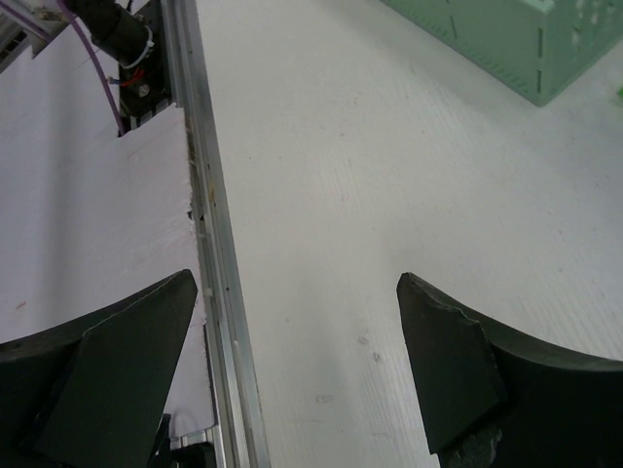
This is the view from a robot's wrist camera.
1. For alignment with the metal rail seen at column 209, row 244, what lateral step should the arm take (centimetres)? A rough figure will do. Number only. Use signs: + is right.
-10
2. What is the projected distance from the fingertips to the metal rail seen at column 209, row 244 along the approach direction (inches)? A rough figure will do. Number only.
6
